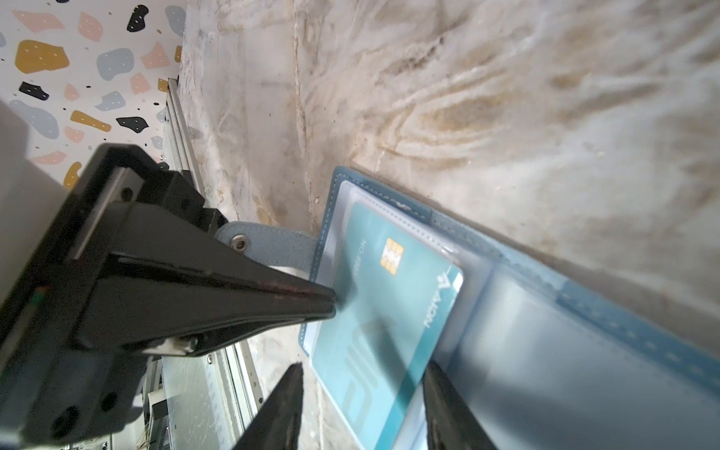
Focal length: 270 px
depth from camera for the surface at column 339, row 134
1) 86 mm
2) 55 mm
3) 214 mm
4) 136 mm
4) 136 mm

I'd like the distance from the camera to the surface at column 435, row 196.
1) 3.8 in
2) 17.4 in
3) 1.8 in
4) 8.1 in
1) 3.8 in

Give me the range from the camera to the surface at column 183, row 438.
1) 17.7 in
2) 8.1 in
1) 17.7 in

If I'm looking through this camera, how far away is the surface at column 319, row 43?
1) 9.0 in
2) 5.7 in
2) 5.7 in

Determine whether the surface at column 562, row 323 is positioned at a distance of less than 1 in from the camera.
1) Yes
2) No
2) No

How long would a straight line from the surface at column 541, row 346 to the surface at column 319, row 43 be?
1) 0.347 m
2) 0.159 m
2) 0.159 m

